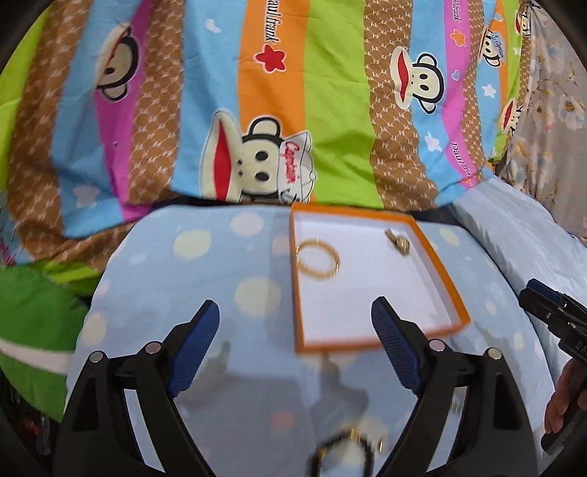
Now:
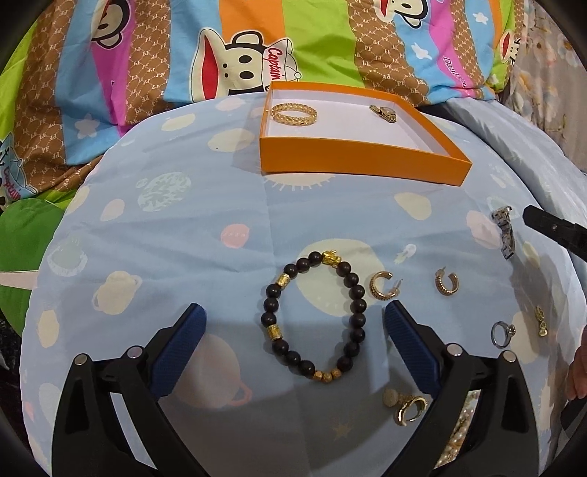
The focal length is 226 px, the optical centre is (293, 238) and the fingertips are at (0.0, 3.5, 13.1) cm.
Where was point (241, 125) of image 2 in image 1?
[266, 273]
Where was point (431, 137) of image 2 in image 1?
[442, 283]
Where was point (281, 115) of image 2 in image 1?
[306, 261]
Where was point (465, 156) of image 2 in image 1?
[467, 312]
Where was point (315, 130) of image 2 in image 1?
[338, 284]
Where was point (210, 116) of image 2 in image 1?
[228, 243]
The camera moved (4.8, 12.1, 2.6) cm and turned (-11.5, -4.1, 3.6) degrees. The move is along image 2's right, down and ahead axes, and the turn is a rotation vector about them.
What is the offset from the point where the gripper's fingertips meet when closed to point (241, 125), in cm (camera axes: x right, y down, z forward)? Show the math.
Match in image 1: (266, 273)
Lens distortion: too large to triangulate
Depth by eye ≈ 23.9 cm
Right of the camera ≈ -6.1 cm
Down from the camera ≈ -13.3 cm
Offset = (right, down, depth) - fingertips = (-6.1, -13.3, 23.9) - (0.0, 3.5, 13.1) = (-6.1, -16.8, 10.8) cm
Between the fingers? no
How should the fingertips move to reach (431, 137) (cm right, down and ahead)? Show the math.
Match in image 1: (442, 283)
Lens distortion: too large to triangulate
Depth by eye ≈ 22.6 cm
Right of the camera ≈ 17.6 cm
Down from the camera ≈ -12.9 cm
Offset = (right, down, depth) - fingertips = (17.6, -12.9, 22.6) - (0.0, 3.5, 13.1) = (17.6, -16.4, 9.5) cm
Between the fingers? no
